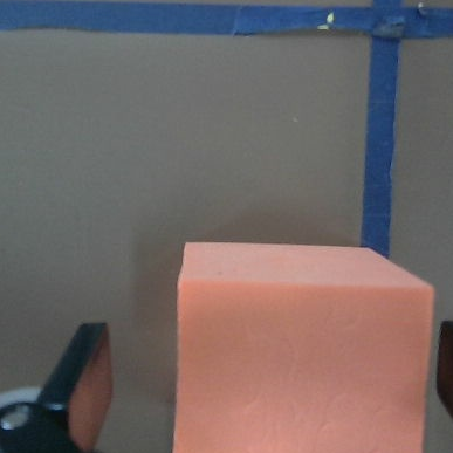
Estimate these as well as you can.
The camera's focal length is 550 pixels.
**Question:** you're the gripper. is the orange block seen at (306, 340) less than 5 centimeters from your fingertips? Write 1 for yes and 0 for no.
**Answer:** 1

